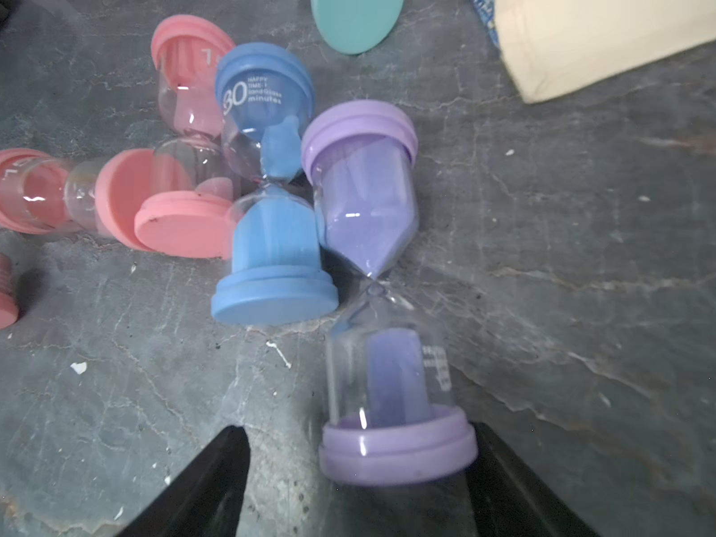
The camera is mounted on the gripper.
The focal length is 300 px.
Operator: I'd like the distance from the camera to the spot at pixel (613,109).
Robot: 116 mm
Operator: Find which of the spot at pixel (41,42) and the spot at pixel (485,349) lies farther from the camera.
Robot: The spot at pixel (41,42)
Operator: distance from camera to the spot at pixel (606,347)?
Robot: 98 mm
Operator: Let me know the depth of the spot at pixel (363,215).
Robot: 98 mm
